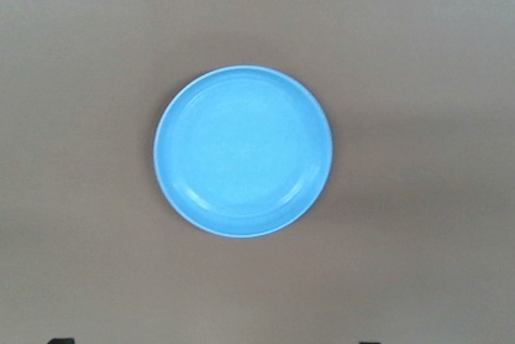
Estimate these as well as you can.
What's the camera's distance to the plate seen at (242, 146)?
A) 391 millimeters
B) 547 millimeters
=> B) 547 millimeters
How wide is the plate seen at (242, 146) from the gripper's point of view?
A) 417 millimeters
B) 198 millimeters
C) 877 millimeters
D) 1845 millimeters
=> B) 198 millimeters
